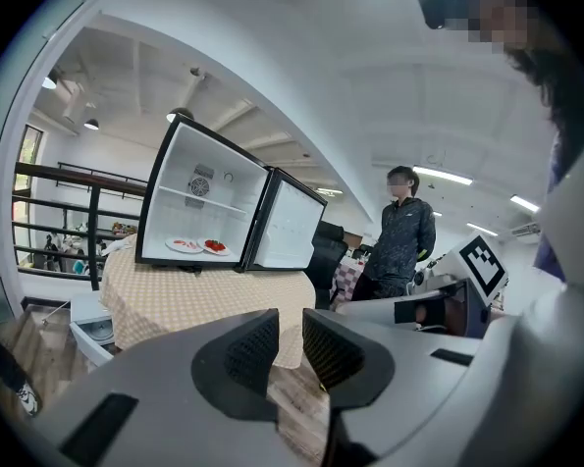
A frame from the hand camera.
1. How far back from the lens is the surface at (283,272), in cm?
81.9 centimeters
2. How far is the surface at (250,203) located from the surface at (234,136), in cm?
503.8 centimeters
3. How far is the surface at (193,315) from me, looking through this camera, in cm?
30.9 centimeters
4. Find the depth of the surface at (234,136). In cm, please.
422.4 centimeters
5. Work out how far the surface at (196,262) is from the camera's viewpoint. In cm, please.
48.8 centimeters
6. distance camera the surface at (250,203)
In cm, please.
63.4 centimeters
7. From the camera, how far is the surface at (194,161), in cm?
54.4 centimeters
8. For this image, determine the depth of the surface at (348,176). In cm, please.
295.5 centimeters
